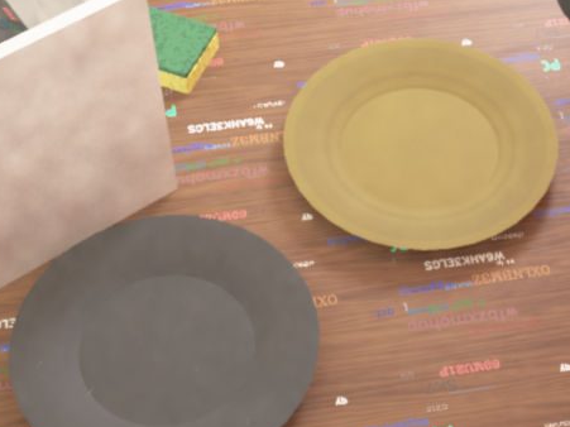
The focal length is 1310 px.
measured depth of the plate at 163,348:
97 cm.
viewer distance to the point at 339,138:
108 cm.
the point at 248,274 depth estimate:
100 cm.
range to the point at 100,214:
102 cm.
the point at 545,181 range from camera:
103 cm.
